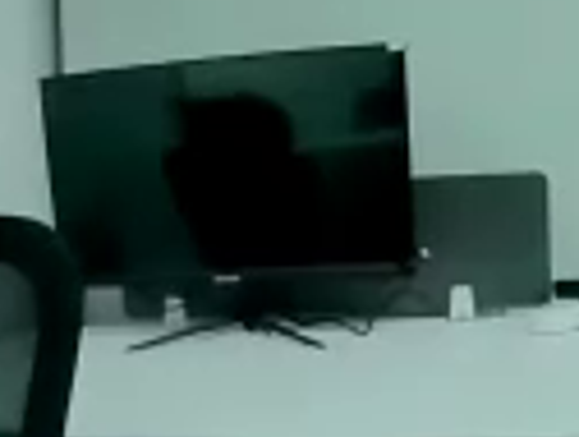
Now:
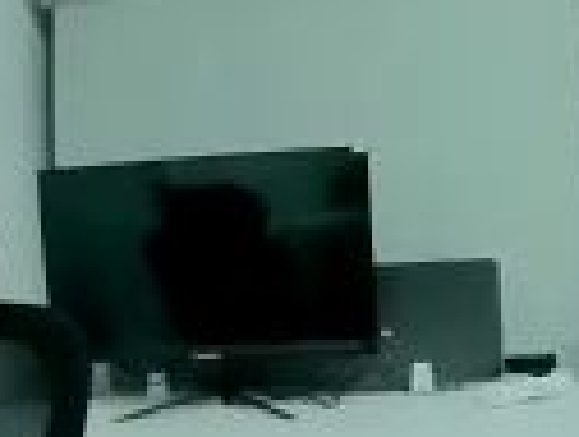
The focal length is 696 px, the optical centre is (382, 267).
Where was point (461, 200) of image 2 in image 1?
[507, 107]
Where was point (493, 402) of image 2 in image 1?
[541, 329]
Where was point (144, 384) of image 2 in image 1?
[161, 309]
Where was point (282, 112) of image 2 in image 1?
[310, 11]
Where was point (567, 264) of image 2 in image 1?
out of view
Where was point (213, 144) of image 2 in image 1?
[235, 50]
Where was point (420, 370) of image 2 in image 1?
[460, 294]
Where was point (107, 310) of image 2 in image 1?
[120, 231]
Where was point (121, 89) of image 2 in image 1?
out of view
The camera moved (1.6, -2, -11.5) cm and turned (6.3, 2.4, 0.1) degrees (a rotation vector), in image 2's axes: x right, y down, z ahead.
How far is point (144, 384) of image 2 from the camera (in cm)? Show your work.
Match in image 1: (161, 309)
Lens distortion: too large to triangulate
Estimated depth ≈ 142.2 cm
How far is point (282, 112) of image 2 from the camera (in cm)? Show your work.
Match in image 1: (310, 11)
Lens distortion: too large to triangulate
Estimated depth ≈ 161.1 cm
